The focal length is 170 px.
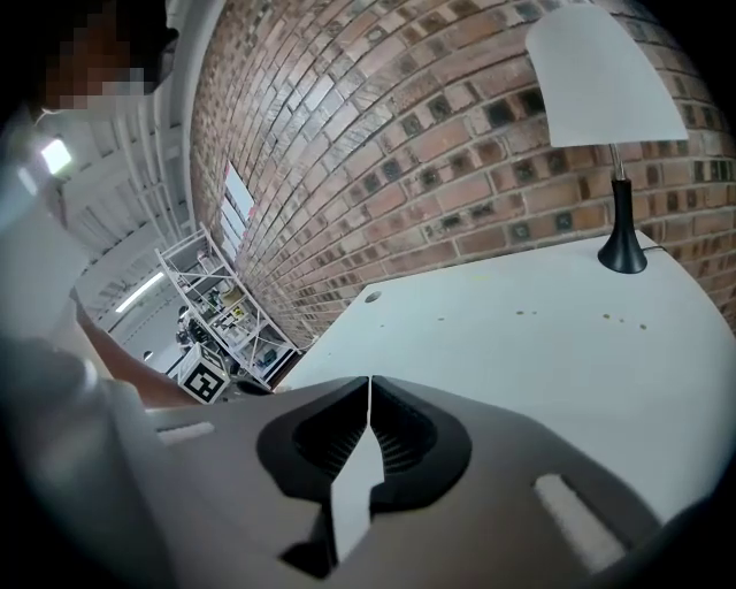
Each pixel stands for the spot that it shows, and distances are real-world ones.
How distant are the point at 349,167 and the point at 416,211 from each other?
226 millimetres

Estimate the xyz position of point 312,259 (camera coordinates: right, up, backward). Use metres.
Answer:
(-0.267, 0.158, -0.771)

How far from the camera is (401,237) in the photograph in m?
0.475

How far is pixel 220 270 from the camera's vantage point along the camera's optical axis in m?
1.656

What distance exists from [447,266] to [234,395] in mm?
570

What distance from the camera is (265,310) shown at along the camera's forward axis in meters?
1.953

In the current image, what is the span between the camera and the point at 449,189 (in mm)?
334

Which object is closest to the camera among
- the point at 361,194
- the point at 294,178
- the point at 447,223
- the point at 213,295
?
the point at 447,223

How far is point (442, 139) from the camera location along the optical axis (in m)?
0.274

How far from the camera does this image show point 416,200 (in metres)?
0.389

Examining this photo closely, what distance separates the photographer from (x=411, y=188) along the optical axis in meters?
0.376

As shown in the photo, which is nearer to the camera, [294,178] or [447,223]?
[447,223]

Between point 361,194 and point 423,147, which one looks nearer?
point 423,147

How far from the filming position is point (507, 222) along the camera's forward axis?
306mm

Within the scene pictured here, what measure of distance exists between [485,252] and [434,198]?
0.181 m

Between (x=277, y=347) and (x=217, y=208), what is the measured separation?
1.904 meters

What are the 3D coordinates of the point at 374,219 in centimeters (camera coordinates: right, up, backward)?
(1.3, 21.7, -48.3)
